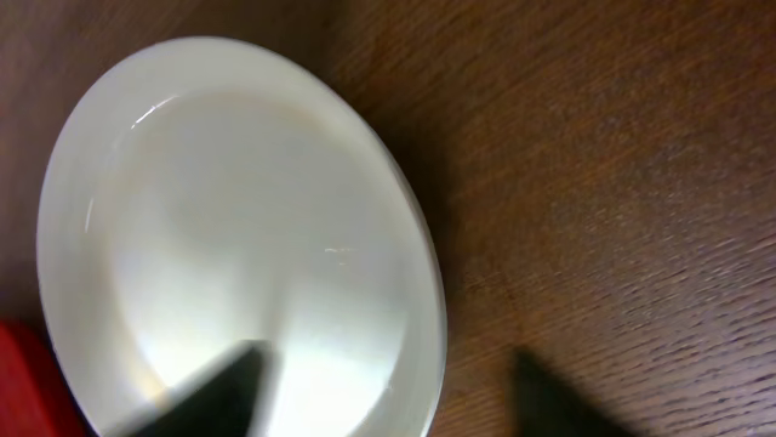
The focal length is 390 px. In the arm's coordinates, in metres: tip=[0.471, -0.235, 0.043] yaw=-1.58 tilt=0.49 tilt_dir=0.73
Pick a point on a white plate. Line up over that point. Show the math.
White plate: pixel (233, 228)
Where the gripper would land: (419, 318)
Error right in the picture ~ -0.085 m
Error up in the picture ~ 0.024 m
Picture right, in the arm's axes = (cos(yaw), sin(yaw)) = (cos(-1.58), sin(-1.58)) = (-0.009, -1.000)
Picture up, in the arm's axes = (-sin(yaw), cos(yaw)) = (1.000, -0.009)
Move = error right * picture right + error up * picture up = -0.085 * (-0.009, -1.000) + 0.024 * (1.000, -0.009) = (0.025, 0.085) m
Target = tip + move = (0.471, -0.235) + (0.025, 0.085) = (0.496, -0.150) m
Distance to move = sqrt(0.025**2 + 0.085**2) = 0.089 m
Already lined up (within 0.02 m)? 0.089 >= 0.02, so no
